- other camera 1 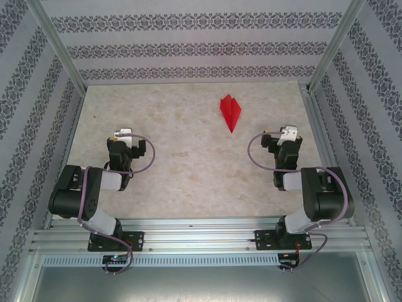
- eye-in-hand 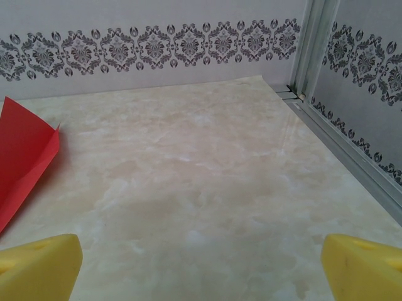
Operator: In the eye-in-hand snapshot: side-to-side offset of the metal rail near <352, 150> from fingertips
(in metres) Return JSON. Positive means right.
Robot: {"right_m": 0.202}
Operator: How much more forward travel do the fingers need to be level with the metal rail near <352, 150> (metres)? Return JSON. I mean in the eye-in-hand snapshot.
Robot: {"answer_m": 0.228}
